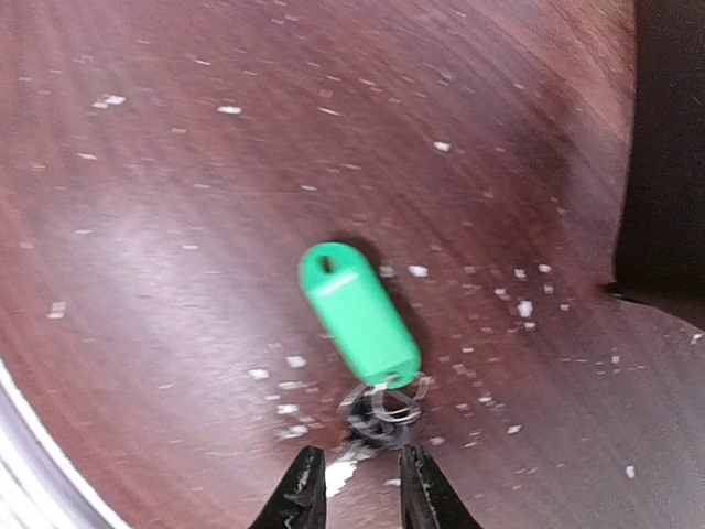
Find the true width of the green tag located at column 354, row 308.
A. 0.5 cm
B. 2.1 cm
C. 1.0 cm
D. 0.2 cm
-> B
